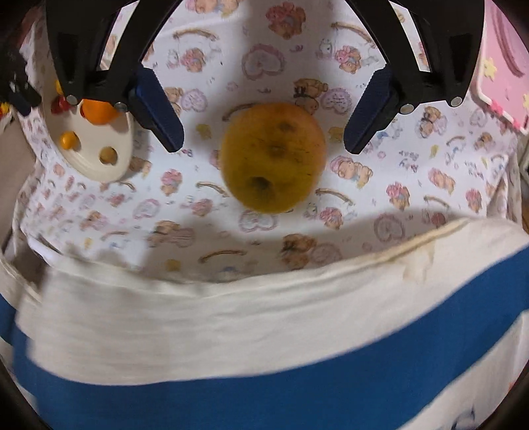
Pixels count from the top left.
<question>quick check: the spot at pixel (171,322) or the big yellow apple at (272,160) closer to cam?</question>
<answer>the spot at pixel (171,322)</answer>
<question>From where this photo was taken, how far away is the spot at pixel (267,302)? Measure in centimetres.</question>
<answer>The camera is 8.2 cm from the spot at pixel (267,302).</answer>
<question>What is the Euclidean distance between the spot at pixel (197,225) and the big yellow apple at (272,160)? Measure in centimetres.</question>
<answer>Approximately 10.6 cm.</answer>
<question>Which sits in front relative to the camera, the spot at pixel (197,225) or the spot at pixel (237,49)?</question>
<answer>It looks like the spot at pixel (237,49) is nearer.</answer>
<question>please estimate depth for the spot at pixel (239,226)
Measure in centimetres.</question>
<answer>It's about 18.8 cm away.</answer>
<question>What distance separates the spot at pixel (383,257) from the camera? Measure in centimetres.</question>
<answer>It's roughly 9.0 cm from the lens.</answer>
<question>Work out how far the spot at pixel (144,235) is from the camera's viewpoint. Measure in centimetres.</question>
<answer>About 18.0 cm.</answer>
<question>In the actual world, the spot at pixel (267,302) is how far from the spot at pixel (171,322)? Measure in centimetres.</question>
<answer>Best guess: 4.2 cm.</answer>
